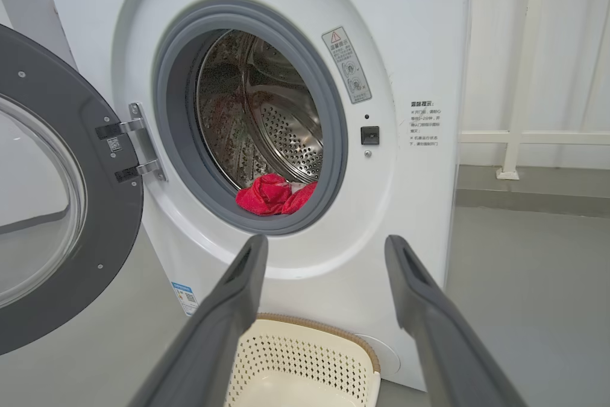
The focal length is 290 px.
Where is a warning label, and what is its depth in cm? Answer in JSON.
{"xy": [346, 64], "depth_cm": 32.1}
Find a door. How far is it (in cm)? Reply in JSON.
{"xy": [112, 238], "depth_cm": 47.4}
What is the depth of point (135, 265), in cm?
96.8
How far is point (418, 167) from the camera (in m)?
0.319
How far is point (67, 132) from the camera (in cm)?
40.5
